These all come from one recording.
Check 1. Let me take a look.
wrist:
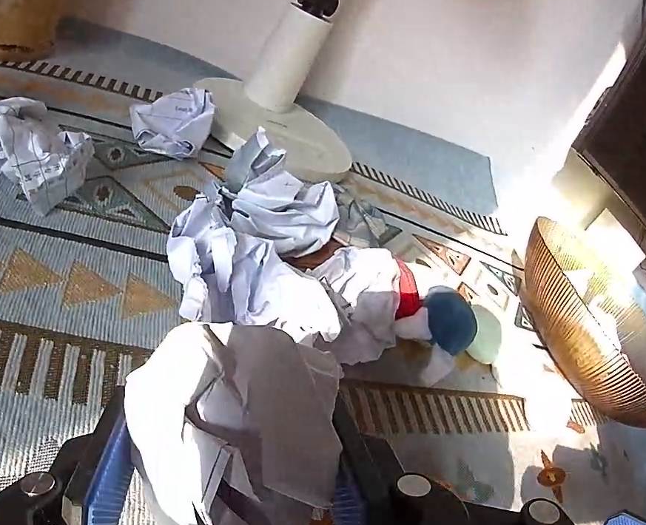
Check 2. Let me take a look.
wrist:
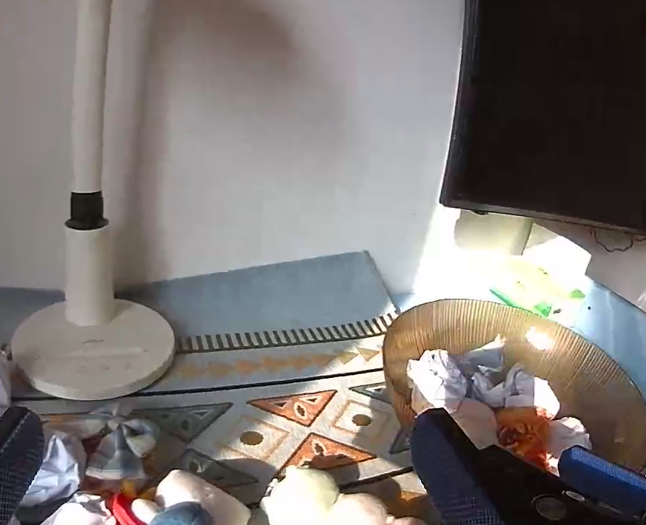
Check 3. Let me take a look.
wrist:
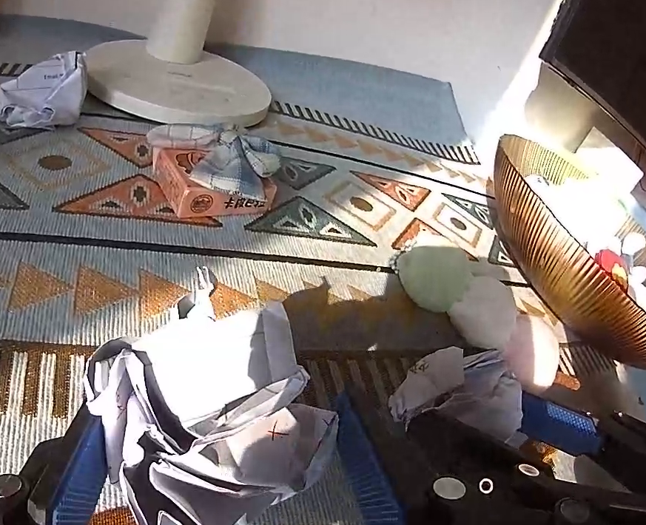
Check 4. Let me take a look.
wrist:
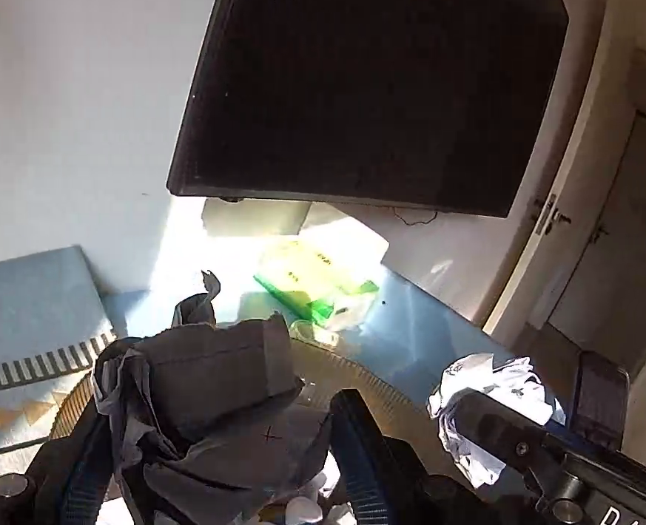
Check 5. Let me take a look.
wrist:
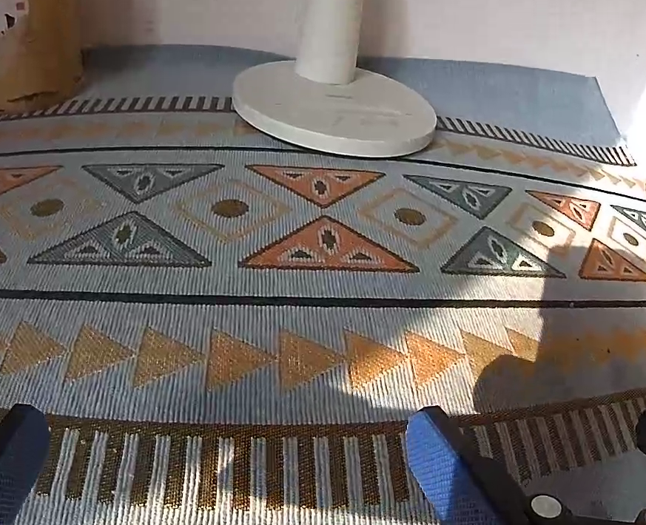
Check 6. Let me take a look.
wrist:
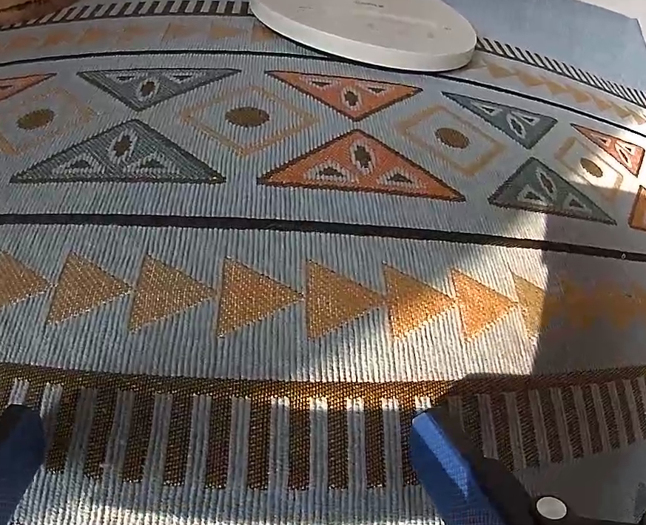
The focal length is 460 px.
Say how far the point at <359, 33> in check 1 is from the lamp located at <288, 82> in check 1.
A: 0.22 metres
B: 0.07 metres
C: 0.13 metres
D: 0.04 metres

C: 0.13 metres

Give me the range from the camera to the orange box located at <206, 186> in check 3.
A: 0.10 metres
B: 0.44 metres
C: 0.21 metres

C: 0.21 metres

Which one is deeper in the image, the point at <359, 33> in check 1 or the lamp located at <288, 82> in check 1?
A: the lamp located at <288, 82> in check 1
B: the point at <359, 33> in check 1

B: the point at <359, 33> in check 1

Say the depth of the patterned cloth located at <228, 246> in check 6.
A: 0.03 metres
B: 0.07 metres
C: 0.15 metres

C: 0.15 metres

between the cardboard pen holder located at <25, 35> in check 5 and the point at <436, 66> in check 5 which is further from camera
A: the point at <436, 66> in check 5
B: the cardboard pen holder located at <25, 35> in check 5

A: the point at <436, 66> in check 5

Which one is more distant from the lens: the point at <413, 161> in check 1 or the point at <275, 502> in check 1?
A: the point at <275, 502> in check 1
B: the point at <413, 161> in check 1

B: the point at <413, 161> in check 1

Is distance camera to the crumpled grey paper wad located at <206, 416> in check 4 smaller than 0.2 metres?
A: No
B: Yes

B: Yes

